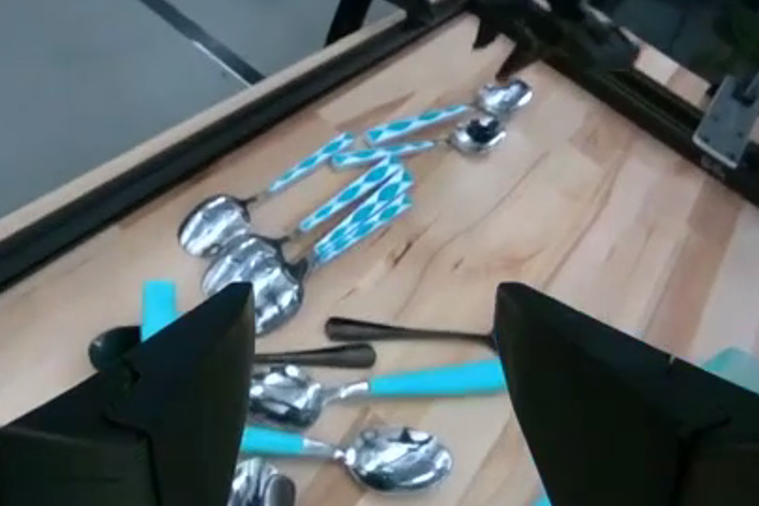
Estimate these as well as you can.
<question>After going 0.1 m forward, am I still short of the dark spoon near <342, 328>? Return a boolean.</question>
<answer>true</answer>
